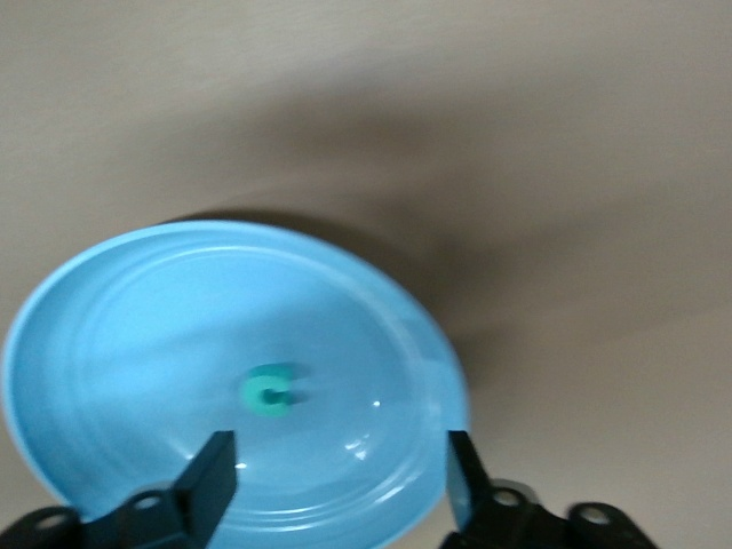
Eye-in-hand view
Prompt: From the camera, how far is the point at 23,484? Give it in centimeters. Answer in a sentence.
Response: It's about 23.6 cm away.

Prompt: Tell me how far into the scene the blue plate at 127,310 sits, measured from the camera. Give it in centimeters. Answer in a sentence.
Response: Its depth is about 18.5 cm.

Prompt: Give me the range from the camera to the point at 359,187. Give it in centimeters. Answer in a sentence.
Response: It's 17.6 cm away.

